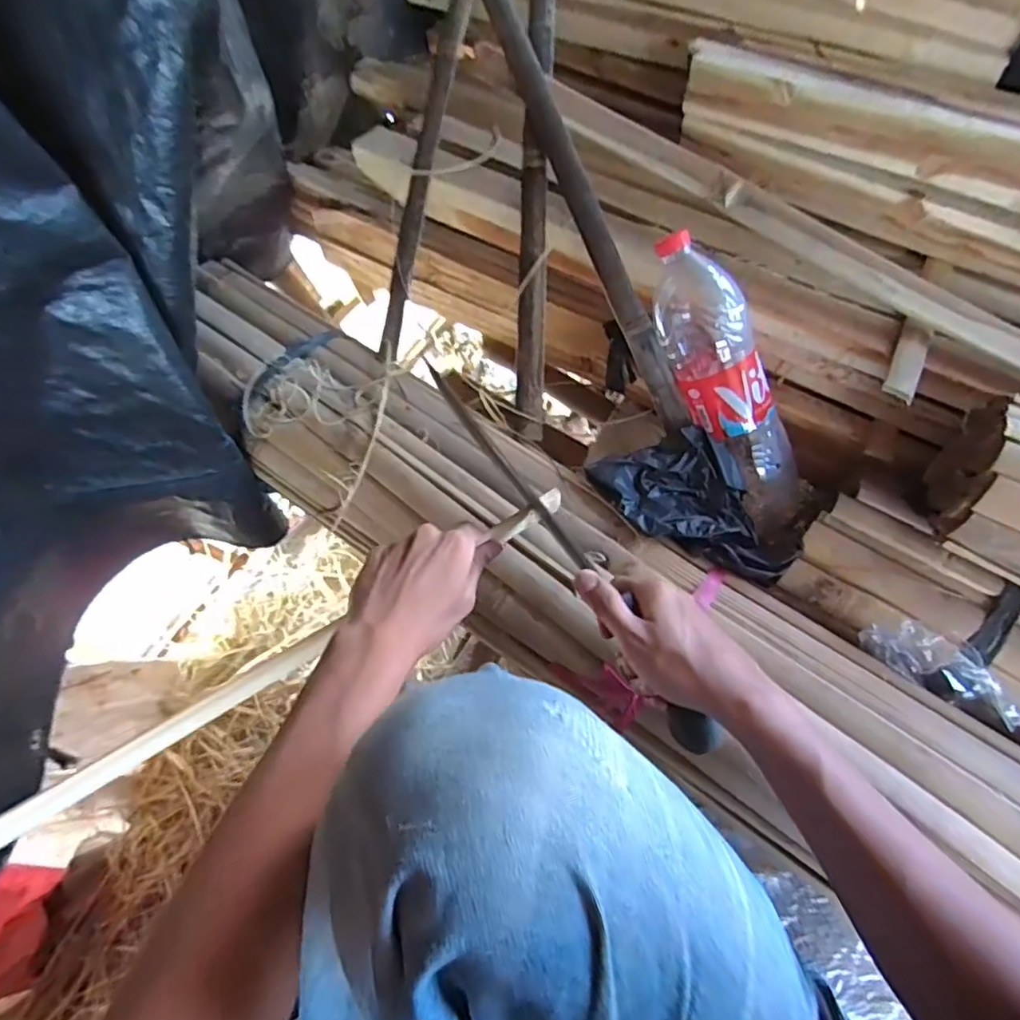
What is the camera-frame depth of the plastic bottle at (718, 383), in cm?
58.9
